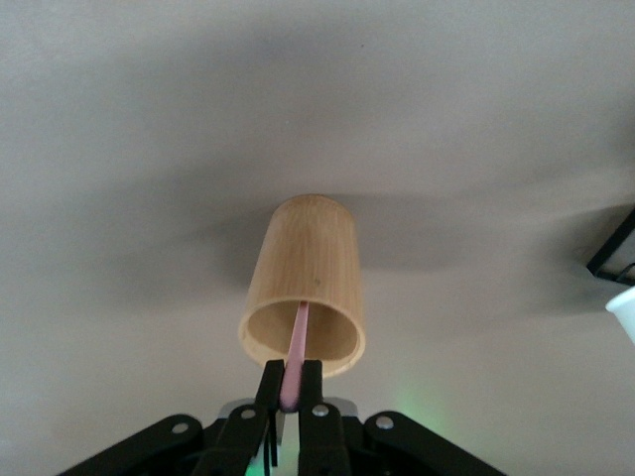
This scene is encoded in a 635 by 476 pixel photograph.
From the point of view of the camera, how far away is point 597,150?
0.976 ft

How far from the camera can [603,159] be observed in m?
0.30

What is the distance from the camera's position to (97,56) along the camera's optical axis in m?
0.27

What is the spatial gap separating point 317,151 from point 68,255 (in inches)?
10.74

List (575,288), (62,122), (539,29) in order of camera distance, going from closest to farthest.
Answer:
1. (539,29)
2. (62,122)
3. (575,288)

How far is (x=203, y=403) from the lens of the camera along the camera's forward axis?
0.52 m

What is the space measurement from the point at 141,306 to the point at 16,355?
0.20m

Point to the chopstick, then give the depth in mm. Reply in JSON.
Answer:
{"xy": [300, 332], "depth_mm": 190}

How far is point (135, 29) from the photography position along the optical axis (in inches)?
10.31

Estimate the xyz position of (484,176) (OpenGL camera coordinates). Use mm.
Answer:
(136, 52, -315)

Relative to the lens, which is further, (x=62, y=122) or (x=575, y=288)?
(x=575, y=288)

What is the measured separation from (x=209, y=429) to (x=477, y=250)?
1.009ft

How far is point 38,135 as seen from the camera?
1.016ft

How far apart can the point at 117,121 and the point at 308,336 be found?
22.6 centimetres

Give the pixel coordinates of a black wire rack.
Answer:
(617, 247)

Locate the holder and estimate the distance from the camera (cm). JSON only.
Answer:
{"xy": [309, 258], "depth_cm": 26.6}

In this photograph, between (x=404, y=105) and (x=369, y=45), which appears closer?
(x=369, y=45)

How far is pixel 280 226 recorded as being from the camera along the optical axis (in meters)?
0.31

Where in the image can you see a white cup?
(625, 315)

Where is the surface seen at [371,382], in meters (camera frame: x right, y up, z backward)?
(0.065, -0.181, -0.485)

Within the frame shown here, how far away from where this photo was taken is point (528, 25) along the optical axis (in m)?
0.25
